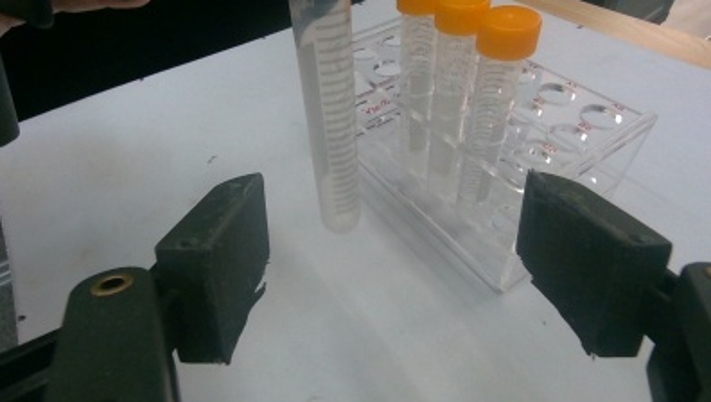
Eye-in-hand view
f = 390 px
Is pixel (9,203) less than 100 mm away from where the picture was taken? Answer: no
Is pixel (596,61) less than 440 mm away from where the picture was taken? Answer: yes
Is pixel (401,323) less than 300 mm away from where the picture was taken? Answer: yes
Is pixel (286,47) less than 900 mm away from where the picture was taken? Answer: yes
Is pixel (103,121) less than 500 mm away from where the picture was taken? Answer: yes
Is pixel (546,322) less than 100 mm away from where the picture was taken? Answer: no
